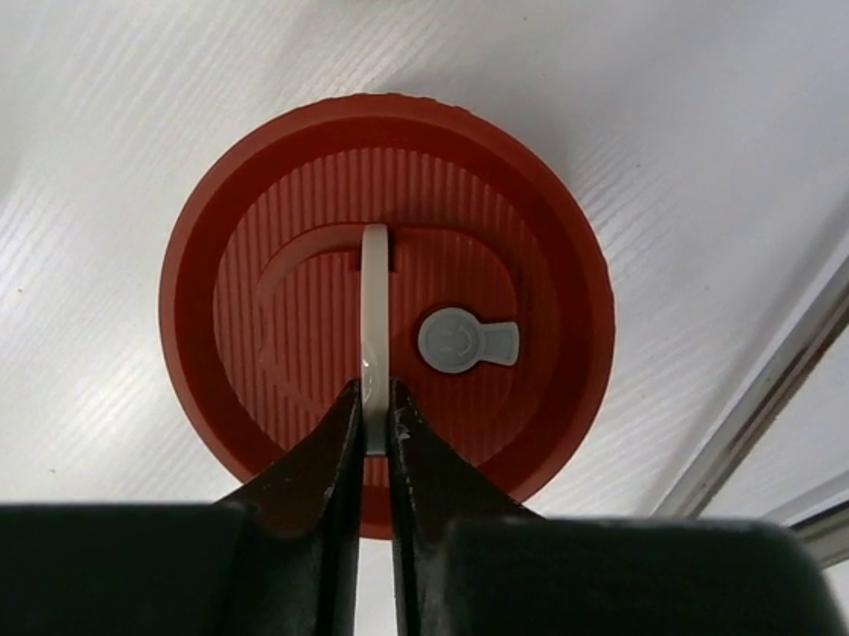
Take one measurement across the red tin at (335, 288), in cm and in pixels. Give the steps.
Real size ≈ 11.5 cm
Edge pixels: (160, 276), (613, 308)
Size in pixels = sqrt((613 - 160)^2 + (308 - 276)^2) = 454 px
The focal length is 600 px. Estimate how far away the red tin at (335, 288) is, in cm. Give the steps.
Depth = focal length * real size / size in pixels = 600 * 11.5 / 454 = 15.2 cm
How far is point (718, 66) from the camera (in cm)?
17.1
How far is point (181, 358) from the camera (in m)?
0.158
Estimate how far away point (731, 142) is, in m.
0.179
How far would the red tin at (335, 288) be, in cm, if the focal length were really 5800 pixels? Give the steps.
Depth = focal length * real size / size in pixels = 5800 * 11.5 / 454 = 146.9 cm
